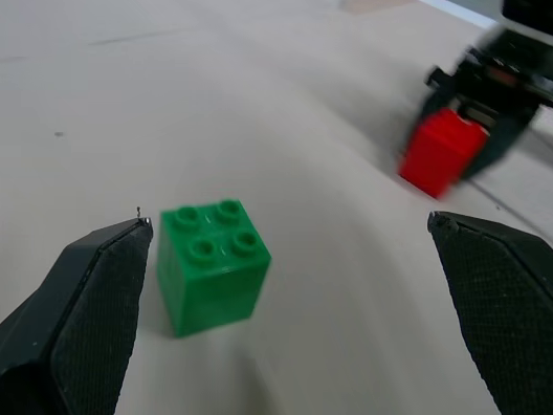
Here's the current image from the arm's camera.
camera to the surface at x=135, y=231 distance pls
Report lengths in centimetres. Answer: 9.2 centimetres.
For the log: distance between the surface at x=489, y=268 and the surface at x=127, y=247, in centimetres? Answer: 7.2 centimetres.
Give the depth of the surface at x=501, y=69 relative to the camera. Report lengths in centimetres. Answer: 24.9 centimetres.
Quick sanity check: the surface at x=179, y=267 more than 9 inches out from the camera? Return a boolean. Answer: False
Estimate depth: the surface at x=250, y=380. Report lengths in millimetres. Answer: 144 millimetres.
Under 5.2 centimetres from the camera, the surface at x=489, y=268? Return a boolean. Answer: False
